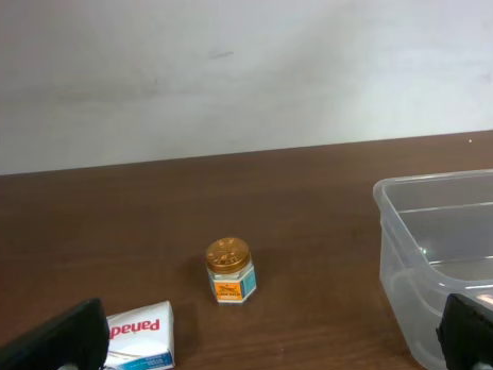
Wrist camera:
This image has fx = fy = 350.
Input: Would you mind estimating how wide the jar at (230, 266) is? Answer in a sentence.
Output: The span of the jar at (230, 266) from edge to edge is 3.8 centimeters.
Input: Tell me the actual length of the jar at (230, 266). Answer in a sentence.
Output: The object referred to as the jar at (230, 266) is roughly 5.9 centimeters long.
